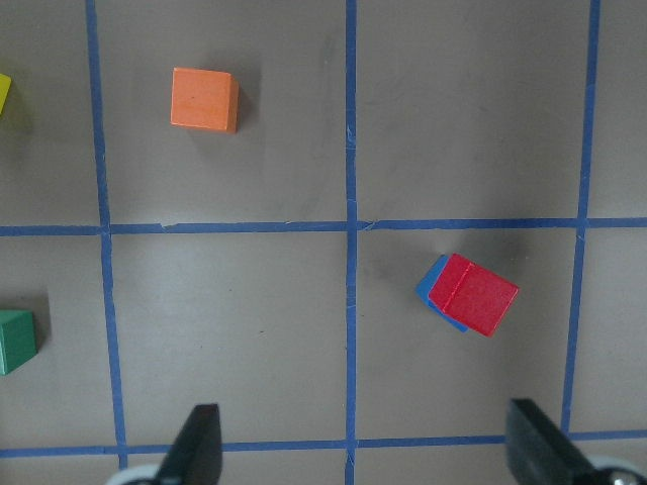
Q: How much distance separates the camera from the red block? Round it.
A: 40 cm
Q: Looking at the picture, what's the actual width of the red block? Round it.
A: 6 cm
